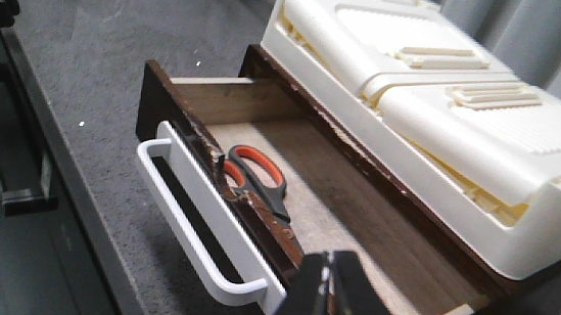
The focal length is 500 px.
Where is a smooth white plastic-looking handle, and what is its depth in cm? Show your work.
Position in the image: (262, 287)
Endpoints: (181, 243), (229, 210)
Size in pixels = √((229 - 181)² + (243 - 210)²) = 58 px
Physical size ≈ 3.8 cm
Distance from the camera = focal length · physical size / size in pixels = 500 · 3.8 / 58 = 32.8 cm
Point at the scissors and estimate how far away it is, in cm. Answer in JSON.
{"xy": [237, 167], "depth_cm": 45.6}
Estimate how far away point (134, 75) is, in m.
0.788
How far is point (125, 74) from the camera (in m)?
0.781
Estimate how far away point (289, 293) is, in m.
0.092
